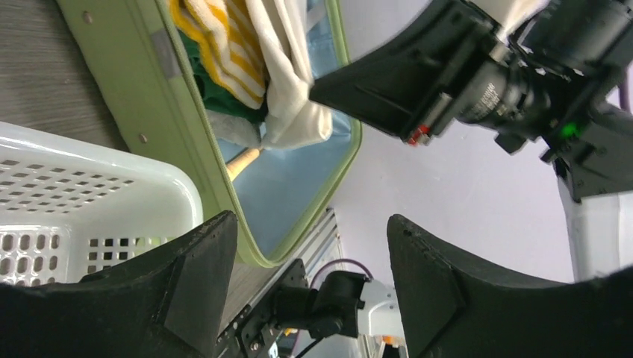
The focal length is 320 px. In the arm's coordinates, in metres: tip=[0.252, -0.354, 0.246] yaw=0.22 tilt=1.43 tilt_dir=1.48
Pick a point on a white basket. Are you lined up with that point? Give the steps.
White basket: at (98, 201)
Where the gripper would land, going straight down: (36, 249)
Gap right in the picture ≈ 0.005 m
Gap up in the picture ≈ 0.032 m
Picture right, in the arm's axes = (cos(yaw), sin(yaw)) = (cos(0.22), sin(0.22)) = (0.976, 0.218)
Picture up, in the arm's axes = (-sin(yaw), cos(yaw)) = (-0.218, 0.976)
Move = gap right * picture right + gap up * picture up = 0.005 * (0.976, 0.218) + 0.032 * (-0.218, 0.976) = (-0.002, 0.032) m
New position = tip + move = (0.252, -0.354) + (-0.002, 0.032) = (0.250, -0.322) m
Distance to move = sqrt((-0.002)^2 + 0.032^2) = 0.032 m
Lined up (within 0.02 m)? 0.032 >= 0.02, so no
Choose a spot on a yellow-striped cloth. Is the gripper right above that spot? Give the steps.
Yellow-striped cloth: at (214, 22)
Where the gripper would land, going straight down: (36, 249)
Gap right in the picture ≈ 0.000 m
Gap up in the picture ≈ 0.154 m
Picture right, in the arm's axes = (cos(yaw), sin(yaw)) = (cos(0.22), sin(0.22)) = (0.976, 0.218)
Picture up, in the arm's axes = (-sin(yaw), cos(yaw)) = (-0.218, 0.976)
Move = gap right * picture right + gap up * picture up = 0.000 * (0.976, 0.218) + 0.154 * (-0.218, 0.976) = (-0.034, 0.150) m
New position = tip + move = (0.252, -0.354) + (-0.034, 0.150) = (0.218, -0.204) m
Distance to move = sqrt((-0.034)^2 + 0.150^2) = 0.154 m
Lined up (within 0.02 m)? 0.154 >= 0.02, so no
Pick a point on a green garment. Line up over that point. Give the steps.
Green garment: at (220, 102)
Where the gripper would land, going straight down: (36, 249)
Gap right in the picture ≈ 0.087 m
Gap up in the picture ≈ 0.159 m
Picture right, in the arm's axes = (cos(yaw), sin(yaw)) = (cos(0.22), sin(0.22)) = (0.976, 0.218)
Picture up, in the arm's axes = (-sin(yaw), cos(yaw)) = (-0.218, 0.976)
Move = gap right * picture right + gap up * picture up = 0.087 * (0.976, 0.218) + 0.159 * (-0.218, 0.976) = (0.050, 0.174) m
New position = tip + move = (0.252, -0.354) + (0.050, 0.174) = (0.302, -0.180) m
Distance to move = sqrt(0.050^2 + 0.174^2) = 0.181 m
Lined up to begin with (within 0.02 m)? 0.181 >= 0.02, so no
